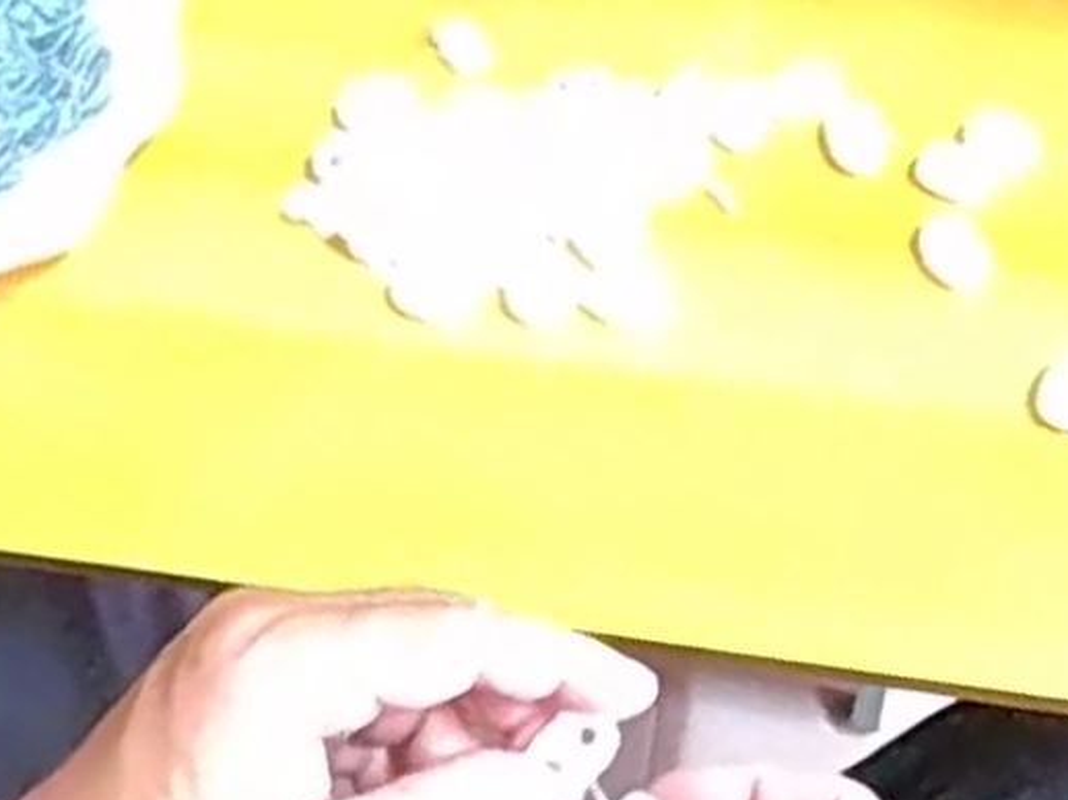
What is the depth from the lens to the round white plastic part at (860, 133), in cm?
45.8
